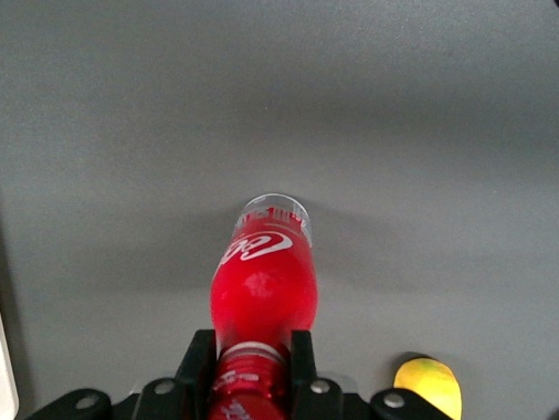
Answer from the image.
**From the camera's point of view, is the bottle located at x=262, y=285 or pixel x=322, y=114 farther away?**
pixel x=322, y=114

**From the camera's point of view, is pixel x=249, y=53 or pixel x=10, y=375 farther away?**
pixel x=10, y=375

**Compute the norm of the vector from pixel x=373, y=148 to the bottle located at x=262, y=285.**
around 156 mm

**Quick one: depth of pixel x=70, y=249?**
around 307 mm

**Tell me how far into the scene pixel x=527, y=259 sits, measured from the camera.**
around 309 mm

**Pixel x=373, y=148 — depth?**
around 288 mm

